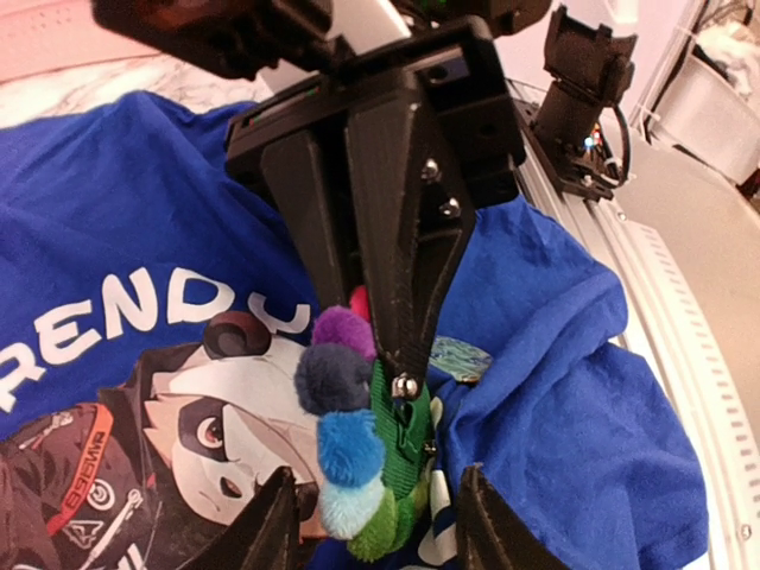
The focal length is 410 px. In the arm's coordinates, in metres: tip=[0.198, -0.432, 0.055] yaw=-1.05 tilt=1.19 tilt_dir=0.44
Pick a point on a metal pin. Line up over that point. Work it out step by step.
Metal pin: at (406, 385)
Going straight down, the gripper lands at: (378, 490)
Error right in the picture ≈ 0.004 m
Error up in the picture ≈ 0.022 m
Picture right, in the arm's axes = (cos(yaw), sin(yaw)) = (cos(-1.05), sin(-1.05)) = (0.498, -0.867)
Picture up, in the arm's axes = (-sin(yaw), cos(yaw)) = (0.867, 0.498)
Move = error right × picture right + error up × picture up = 0.004 × (0.498, -0.867) + 0.022 × (0.867, 0.498) = (0.021, 0.007) m
Goal = tip + move = (0.198, -0.432) + (0.021, 0.007) = (0.219, -0.425) m
Length of the move = √(0.021² + 0.007²) = 0.022 m
Lined up before the move (within 0.02 m)? 0.022 ≥ 0.02, so no
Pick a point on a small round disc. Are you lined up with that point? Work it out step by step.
Small round disc: at (460, 359)
Going straight down, the gripper lands at: (378, 490)
Error right in the picture ≈ 0.033 m
Error up in the picture ≈ 0.051 m
Picture right, in the arm's axes = (cos(yaw), sin(yaw)) = (cos(-1.05), sin(-1.05)) = (0.498, -0.867)
Picture up, in the arm's axes = (-sin(yaw), cos(yaw)) = (0.867, 0.498)
Move = error right × picture right + error up × picture up = 0.033 × (0.498, -0.867) + 0.051 × (0.867, 0.498) = (0.061, -0.003) m
Goal = tip + move = (0.198, -0.432) + (0.061, -0.003) = (0.259, -0.435) m
Length of the move = √(0.061² + (-0.003)²) = 0.061 m
Lined up (within 0.02 m)? 0.061 ≥ 0.02, so no
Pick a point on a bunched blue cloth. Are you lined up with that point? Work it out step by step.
Bunched blue cloth: at (571, 404)
Going straight down, the gripper lands at: (378, 490)
Error right in the picture ≈ 0.096 m
Error up in the picture ≈ 0.045 m
Picture right, in the arm's axes = (cos(yaw), sin(yaw)) = (cos(-1.05), sin(-1.05)) = (0.498, -0.867)
Picture up, in the arm's axes = (-sin(yaw), cos(yaw)) = (0.867, 0.498)
Move = error right × picture right + error up × picture up = 0.096 × (0.498, -0.867) + 0.045 × (0.867, 0.498) = (0.087, -0.061) m
Goal = tip + move = (0.198, -0.432) + (0.087, -0.061) = (0.285, -0.493) m
Length of the move = √(0.087² + (-0.061)²) = 0.106 m
Lined up (within 0.02 m)? 0.106 ≥ 0.02, so no
